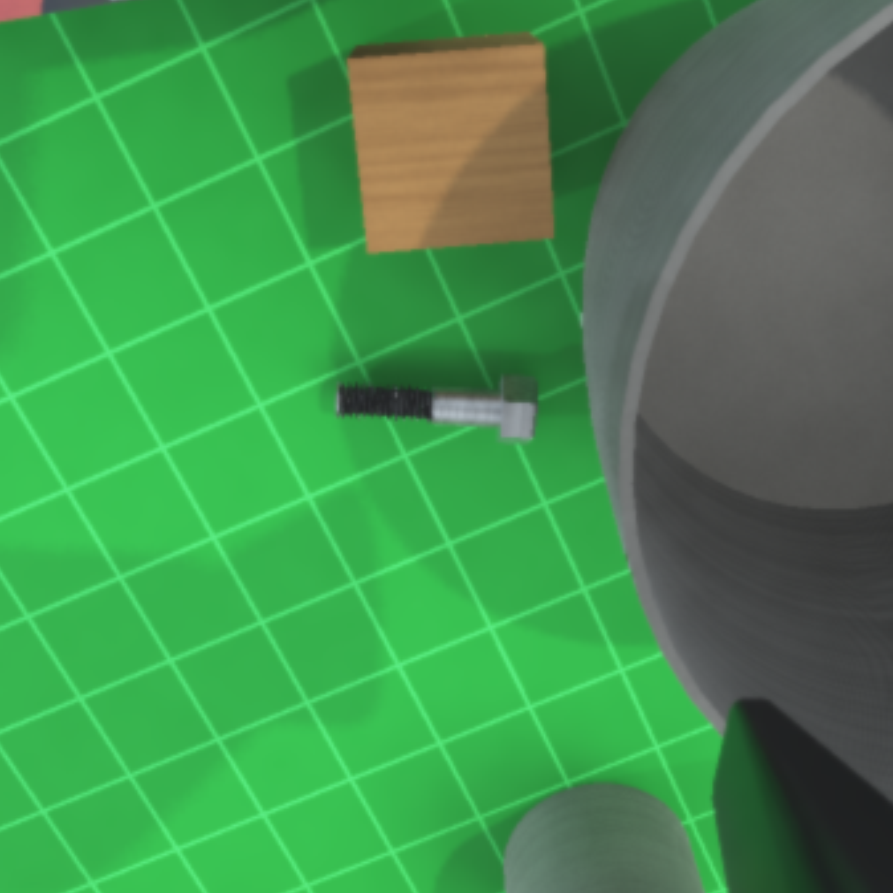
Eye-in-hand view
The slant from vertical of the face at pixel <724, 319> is 90 deg.
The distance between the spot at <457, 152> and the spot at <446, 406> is 4.2 cm.
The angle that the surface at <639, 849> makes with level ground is 90 deg.
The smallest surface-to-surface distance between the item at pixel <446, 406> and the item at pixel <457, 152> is 2.3 cm.
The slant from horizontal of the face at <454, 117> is 0 deg.
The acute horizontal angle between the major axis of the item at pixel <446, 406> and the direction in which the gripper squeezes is 1 deg.
